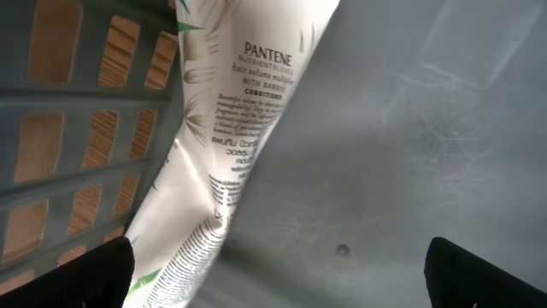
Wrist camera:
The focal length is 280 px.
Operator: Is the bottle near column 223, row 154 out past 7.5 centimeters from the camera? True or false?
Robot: True
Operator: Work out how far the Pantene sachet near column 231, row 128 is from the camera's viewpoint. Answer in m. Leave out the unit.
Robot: 0.100
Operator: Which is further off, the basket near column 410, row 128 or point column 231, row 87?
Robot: basket near column 410, row 128
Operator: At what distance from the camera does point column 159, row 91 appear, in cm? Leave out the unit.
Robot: 13.0
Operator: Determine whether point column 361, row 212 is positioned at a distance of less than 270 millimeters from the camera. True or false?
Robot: True
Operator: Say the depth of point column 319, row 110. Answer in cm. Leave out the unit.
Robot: 13.9
